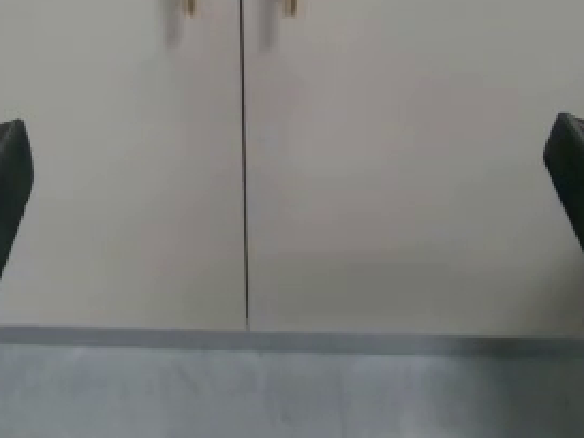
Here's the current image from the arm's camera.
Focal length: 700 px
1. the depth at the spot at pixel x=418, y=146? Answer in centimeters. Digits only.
69.4
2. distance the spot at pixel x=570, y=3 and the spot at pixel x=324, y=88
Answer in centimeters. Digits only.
21.9
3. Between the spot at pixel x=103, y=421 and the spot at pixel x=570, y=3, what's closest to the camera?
spot at pixel x=570, y=3
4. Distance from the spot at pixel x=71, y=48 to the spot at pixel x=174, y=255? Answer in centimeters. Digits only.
28.4
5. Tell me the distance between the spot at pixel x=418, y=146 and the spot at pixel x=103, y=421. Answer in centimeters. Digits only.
56.6
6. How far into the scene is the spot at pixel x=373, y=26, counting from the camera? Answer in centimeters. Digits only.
59.9
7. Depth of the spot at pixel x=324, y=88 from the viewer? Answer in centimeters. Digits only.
64.4
